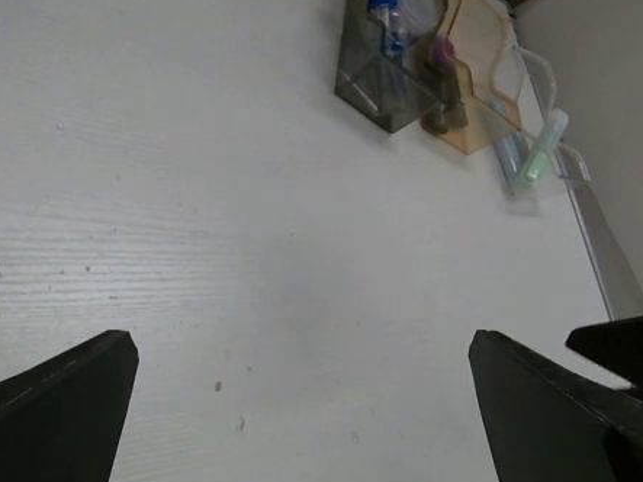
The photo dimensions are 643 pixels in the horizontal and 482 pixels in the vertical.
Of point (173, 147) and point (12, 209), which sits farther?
point (173, 147)

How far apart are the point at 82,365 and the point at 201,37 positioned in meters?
0.353

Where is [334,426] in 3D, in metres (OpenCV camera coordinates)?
(0.009, 0.123, 0.371)

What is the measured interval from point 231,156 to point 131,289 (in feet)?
0.418

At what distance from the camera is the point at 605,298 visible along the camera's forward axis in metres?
0.760

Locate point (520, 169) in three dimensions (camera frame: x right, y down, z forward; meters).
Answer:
(0.227, -0.081, 0.653)

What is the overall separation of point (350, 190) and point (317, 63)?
0.394ft

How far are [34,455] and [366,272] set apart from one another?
1.181 feet

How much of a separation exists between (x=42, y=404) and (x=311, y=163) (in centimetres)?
36.3

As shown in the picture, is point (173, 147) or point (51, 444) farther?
point (173, 147)

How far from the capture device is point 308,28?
0.511 m

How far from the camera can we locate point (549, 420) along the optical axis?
0.098 meters

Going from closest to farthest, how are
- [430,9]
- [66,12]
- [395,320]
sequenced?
[66,12]
[395,320]
[430,9]

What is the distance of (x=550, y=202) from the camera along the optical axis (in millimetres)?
715

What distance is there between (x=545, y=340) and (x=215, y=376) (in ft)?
1.284

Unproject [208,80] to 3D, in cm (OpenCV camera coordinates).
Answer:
(-8.0, -11.3, 41.1)

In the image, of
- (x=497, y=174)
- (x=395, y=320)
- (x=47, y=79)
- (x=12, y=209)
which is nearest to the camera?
(x=12, y=209)

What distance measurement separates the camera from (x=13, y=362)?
0.264 m

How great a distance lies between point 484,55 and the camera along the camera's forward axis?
0.602m

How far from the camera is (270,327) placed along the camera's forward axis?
367 millimetres

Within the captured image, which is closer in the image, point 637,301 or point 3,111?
point 3,111

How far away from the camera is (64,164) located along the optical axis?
0.318 metres

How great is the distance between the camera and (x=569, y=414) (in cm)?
9.0
